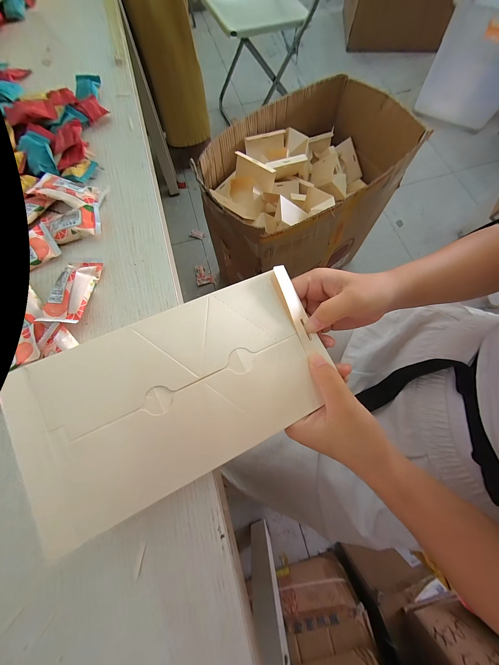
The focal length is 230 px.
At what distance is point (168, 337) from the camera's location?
0.619ft

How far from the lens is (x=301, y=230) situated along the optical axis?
534mm

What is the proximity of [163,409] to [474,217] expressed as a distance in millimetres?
1589

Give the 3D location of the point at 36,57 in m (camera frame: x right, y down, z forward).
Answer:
(-0.336, -0.435, 0.368)

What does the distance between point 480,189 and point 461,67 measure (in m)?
0.556

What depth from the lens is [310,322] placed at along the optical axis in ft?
0.687

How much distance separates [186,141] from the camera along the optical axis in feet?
3.557

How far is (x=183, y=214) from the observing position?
44.90 inches

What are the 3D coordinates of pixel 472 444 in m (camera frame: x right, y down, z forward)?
(0.253, 0.127, 0.264)

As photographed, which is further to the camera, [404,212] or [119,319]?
[404,212]

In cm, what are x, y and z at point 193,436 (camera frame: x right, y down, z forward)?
(-4.3, 7.8, 17.6)

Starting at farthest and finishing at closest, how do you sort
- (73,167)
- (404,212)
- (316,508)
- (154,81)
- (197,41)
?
(197,41), (404,212), (154,81), (316,508), (73,167)

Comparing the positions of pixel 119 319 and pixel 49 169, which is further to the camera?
pixel 49 169

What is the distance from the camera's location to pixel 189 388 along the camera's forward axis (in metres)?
0.183

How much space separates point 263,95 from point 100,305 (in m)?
1.834

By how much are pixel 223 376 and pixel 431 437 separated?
286mm

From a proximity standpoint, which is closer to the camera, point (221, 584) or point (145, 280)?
point (221, 584)

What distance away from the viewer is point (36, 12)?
16.48 inches

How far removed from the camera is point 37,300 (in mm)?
225

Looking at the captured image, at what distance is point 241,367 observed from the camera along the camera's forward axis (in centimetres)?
19.2

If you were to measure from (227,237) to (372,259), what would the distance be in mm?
805

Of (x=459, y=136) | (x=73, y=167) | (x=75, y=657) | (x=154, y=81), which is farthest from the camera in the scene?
(x=459, y=136)

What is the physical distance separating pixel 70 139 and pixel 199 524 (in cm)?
42.8
